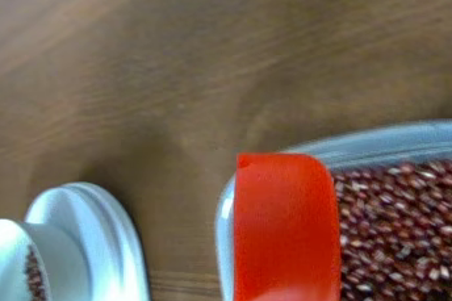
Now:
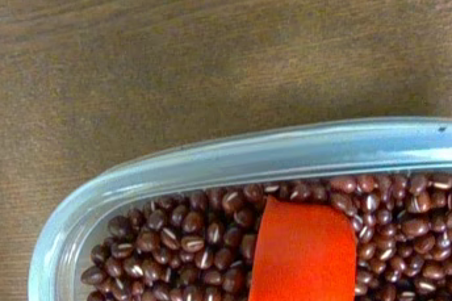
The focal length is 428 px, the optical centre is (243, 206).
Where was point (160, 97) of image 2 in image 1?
[299, 117]
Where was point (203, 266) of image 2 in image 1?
hidden
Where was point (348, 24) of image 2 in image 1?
[426, 58]
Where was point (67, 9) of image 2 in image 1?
[244, 66]
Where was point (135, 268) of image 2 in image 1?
hidden
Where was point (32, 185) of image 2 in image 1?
[219, 178]
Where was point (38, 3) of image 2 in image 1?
[227, 63]
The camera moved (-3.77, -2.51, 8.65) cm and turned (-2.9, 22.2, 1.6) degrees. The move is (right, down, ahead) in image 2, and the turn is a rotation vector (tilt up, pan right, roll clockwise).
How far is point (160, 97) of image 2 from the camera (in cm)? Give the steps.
Match in image 1: (299, 117)
Lens distortion: small
Corrected for the turn = (299, 117) rotated by (2.9, -22.2, -1.6) degrees = (127, 92)
Disparity in x = 127 - 160 = -33 px
Pixels from centre = 127 - 243 = -116 px
Depth = (focal length · move right - pixels from centre · move ahead) / disparity = (428 · (-3.77) - (-116) · 8.65) / (-33) = (-1613.56 - (-1003.4)) / (-33) = -610.16 / (-33) = 18.5 cm
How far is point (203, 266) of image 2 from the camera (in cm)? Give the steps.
Match in image 1: hidden, so can't triangulate
Estimated depth ≈ 13.3 cm
